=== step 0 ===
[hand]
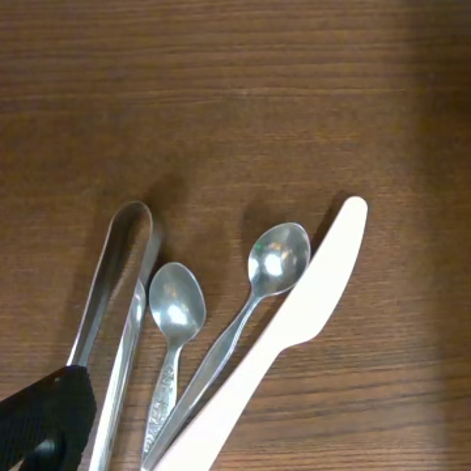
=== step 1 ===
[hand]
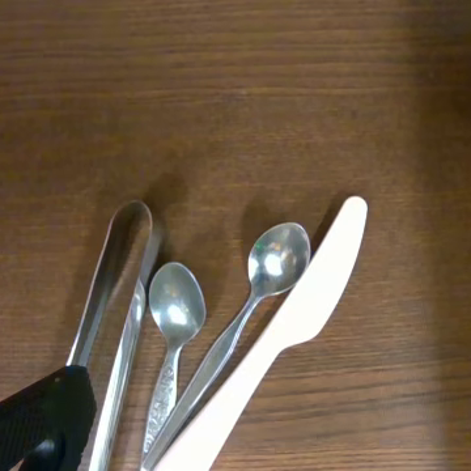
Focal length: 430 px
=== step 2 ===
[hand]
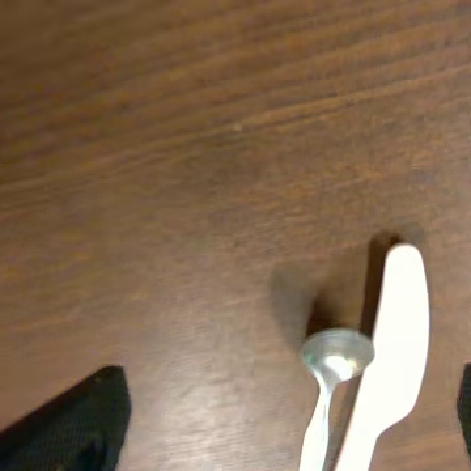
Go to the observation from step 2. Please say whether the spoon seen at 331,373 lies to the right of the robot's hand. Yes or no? yes
